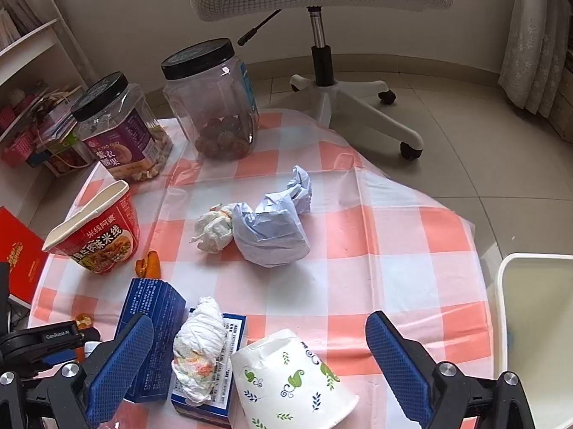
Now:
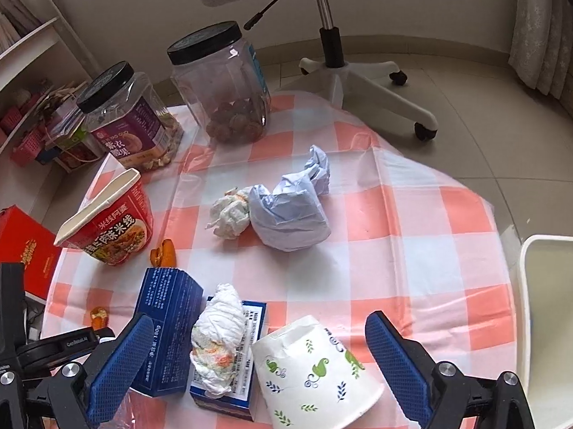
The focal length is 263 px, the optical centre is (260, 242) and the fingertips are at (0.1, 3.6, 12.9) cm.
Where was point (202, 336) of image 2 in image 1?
[183, 346]
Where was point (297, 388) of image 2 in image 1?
[273, 397]
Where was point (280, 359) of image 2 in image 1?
[257, 370]
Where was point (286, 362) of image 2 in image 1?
[263, 372]
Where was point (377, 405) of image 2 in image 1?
[352, 415]
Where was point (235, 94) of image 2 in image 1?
[224, 111]
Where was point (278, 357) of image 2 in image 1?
[255, 367]
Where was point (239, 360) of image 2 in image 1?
[219, 370]
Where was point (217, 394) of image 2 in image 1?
[197, 402]
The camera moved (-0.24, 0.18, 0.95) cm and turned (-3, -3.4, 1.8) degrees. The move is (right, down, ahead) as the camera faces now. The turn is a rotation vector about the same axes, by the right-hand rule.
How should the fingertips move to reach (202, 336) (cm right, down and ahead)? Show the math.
In image 1: (183, 346)
Lens distortion: too large to triangulate
Depth by eye ≈ 18.6 cm
Right of the camera ≈ -4.4 cm
Down from the camera ≈ 7.1 cm
Offset = (right, down, depth) - fingertips = (-4.4, 7.1, 18.6) - (0.1, 3.6, 12.9) = (-4.5, 3.5, 5.7) cm
Between the fingers? no
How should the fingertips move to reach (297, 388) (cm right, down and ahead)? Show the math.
In image 1: (273, 397)
Lens distortion: too large to triangulate
Depth by eye ≈ 14.6 cm
Right of the camera ≈ 2.3 cm
Down from the camera ≈ 9.2 cm
Offset = (right, down, depth) - fingertips = (2.3, 9.2, 14.6) - (0.1, 3.6, 12.9) = (2.2, 5.6, 1.7) cm
Between the fingers? no
